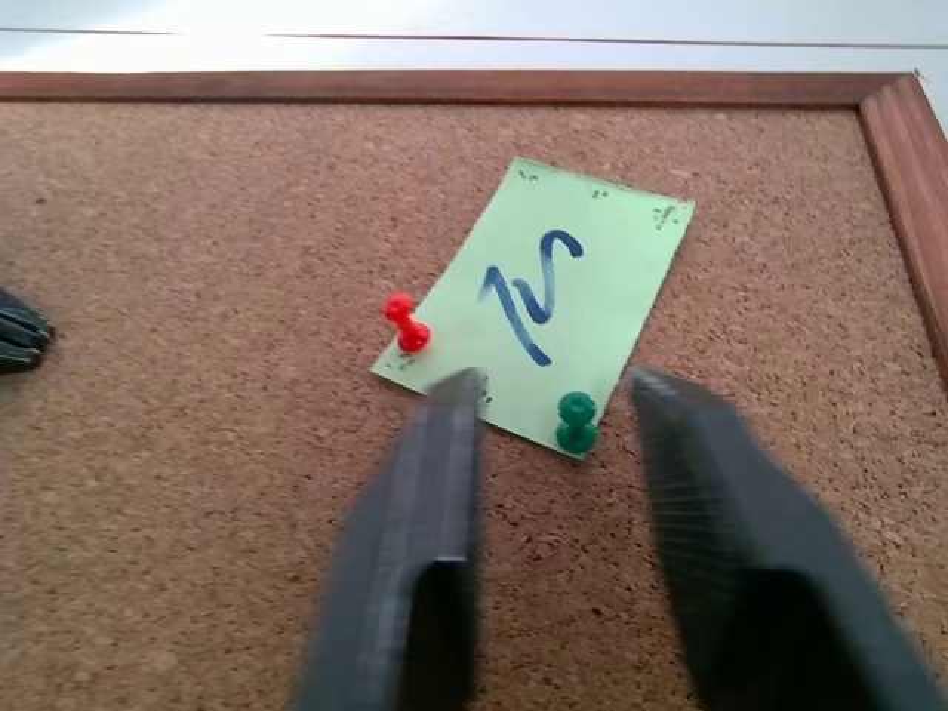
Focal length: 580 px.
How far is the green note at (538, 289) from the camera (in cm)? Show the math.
Physical span ≈ 5.0 cm
Edges: (458, 254), (638, 334)
Span in the image = √((638 − 458)² + (334 − 254)²) = 197 px
Depth = focal length × physical span / span in the image = 580 × 5.0 / 197 = 14.7 cm
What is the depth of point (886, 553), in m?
0.10
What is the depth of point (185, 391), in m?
0.13
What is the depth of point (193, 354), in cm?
13.9
